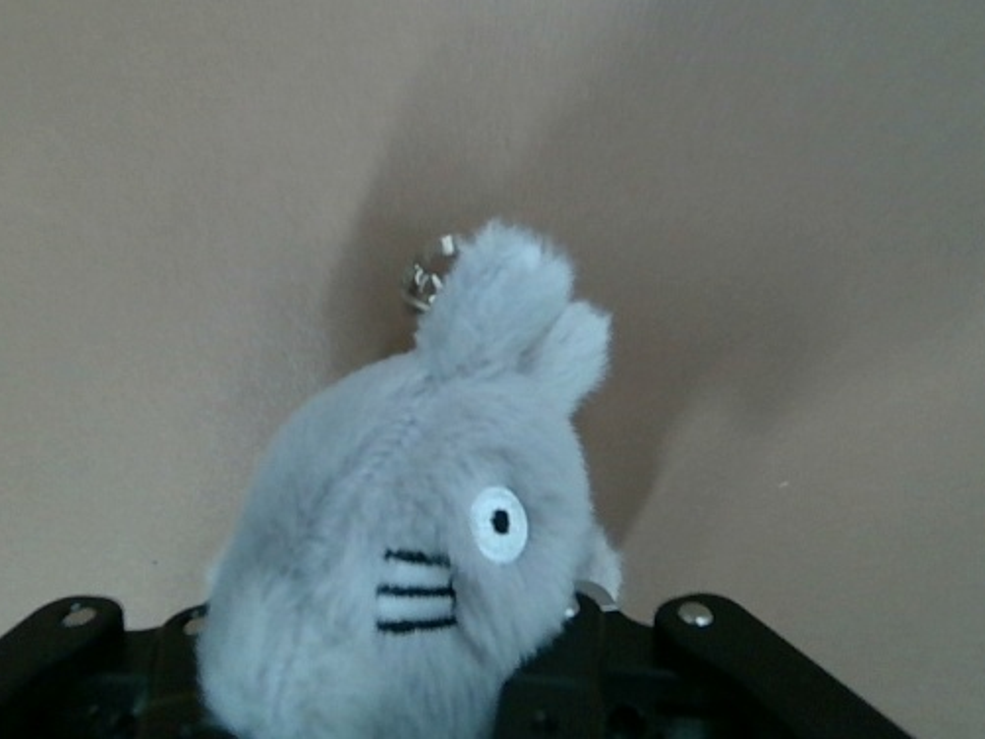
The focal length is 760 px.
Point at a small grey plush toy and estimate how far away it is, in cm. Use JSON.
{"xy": [415, 541], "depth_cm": 9.7}
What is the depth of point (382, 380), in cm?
11.5
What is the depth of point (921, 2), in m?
0.153
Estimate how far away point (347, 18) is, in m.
0.163
